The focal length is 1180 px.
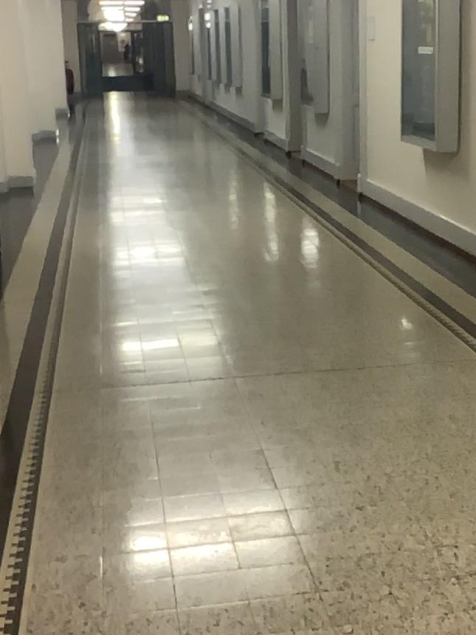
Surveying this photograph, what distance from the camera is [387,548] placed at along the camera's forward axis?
11.9ft

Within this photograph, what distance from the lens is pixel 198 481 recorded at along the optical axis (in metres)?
4.21

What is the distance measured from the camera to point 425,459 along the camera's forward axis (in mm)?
4337

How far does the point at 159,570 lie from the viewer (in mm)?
3542

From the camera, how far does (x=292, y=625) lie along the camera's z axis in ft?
10.4
